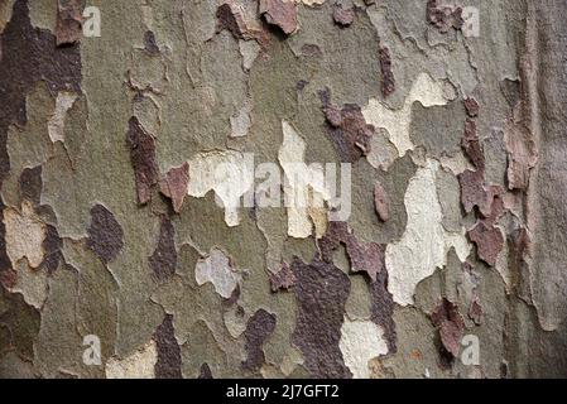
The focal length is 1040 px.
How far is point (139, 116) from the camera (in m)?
0.828
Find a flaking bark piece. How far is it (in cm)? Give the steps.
Position in the image: (142, 159)
Edge pixels: (134, 116), (148, 201)
Size in the image = sqrt((148 - 134)^2 + (201 - 116)^2) = 86 px
Real size ≈ 6.8 cm
Distance from the camera = focal length * real size / size in the image = 1040 * 6.8 / 86 = 82.2 cm
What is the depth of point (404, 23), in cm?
84.5
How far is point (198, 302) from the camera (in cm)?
82.5
